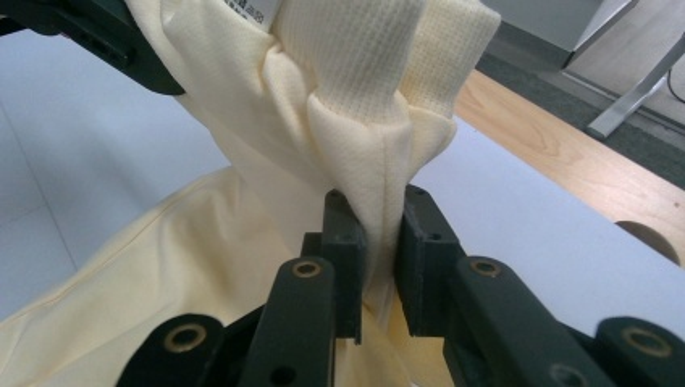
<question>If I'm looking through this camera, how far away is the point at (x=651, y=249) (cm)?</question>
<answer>24.3</answer>
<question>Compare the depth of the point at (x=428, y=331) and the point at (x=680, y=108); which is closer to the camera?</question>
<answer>point at (x=428, y=331)</answer>
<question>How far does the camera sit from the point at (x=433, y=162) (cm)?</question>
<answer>28.1</answer>
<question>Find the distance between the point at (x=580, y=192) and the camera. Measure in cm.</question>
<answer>29.3</answer>
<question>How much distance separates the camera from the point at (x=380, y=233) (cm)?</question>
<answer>9.0</answer>
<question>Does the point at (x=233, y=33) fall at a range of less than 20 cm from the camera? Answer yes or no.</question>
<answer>yes</answer>
